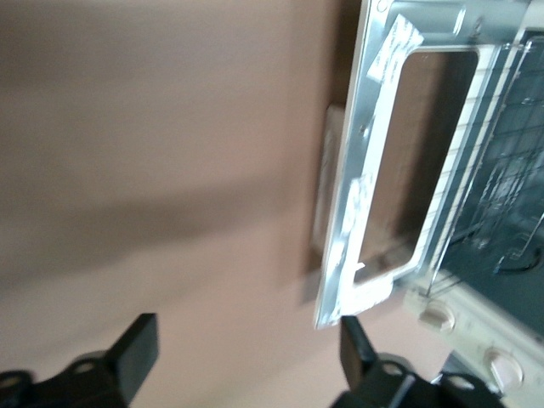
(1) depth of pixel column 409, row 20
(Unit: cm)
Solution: Looks like 20.3cm.
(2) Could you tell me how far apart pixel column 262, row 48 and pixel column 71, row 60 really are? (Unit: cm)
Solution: Roughly 10.6cm.
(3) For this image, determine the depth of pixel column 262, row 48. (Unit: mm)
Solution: Approximately 205mm.
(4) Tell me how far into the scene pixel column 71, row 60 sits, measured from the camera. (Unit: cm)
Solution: Approximately 15.8cm.
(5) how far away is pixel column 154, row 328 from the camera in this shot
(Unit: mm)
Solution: Close to 134mm.
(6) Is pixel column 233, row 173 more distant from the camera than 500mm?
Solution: No
